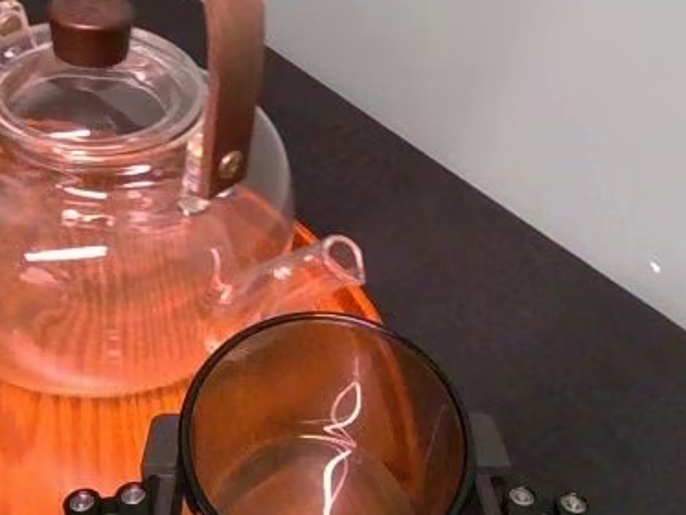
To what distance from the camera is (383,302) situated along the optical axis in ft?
1.08

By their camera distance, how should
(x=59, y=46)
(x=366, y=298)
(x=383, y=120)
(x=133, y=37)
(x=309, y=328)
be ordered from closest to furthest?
(x=309, y=328), (x=59, y=46), (x=133, y=37), (x=366, y=298), (x=383, y=120)

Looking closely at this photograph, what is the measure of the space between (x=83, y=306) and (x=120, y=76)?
76mm

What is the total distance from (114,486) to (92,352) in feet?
0.15

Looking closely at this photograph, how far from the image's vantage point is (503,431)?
0.941 feet

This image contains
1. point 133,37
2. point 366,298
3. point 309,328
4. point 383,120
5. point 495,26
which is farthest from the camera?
point 383,120

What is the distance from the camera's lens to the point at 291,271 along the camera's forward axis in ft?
0.73

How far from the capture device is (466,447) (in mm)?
171

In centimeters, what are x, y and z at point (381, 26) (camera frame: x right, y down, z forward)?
(2.3, -13.6, 42.3)

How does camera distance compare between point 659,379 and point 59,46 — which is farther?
point 659,379

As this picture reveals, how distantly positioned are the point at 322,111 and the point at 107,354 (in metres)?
0.25

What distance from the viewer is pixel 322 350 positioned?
7.48 inches

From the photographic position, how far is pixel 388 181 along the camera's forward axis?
15.68 inches

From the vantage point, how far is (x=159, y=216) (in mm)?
223

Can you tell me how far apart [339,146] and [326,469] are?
0.819 feet

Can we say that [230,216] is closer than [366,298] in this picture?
Yes

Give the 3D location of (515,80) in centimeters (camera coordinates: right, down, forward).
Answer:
(8.8, -9.1, 37.4)

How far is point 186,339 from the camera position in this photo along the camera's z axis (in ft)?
0.79

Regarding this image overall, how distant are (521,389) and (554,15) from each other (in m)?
0.18

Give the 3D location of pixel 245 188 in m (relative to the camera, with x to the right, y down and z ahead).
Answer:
(-0.033, -0.023, 0.240)

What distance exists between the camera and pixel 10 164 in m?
0.22

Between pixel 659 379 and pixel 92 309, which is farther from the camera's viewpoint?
pixel 659 379

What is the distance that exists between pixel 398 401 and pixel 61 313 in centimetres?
11.0
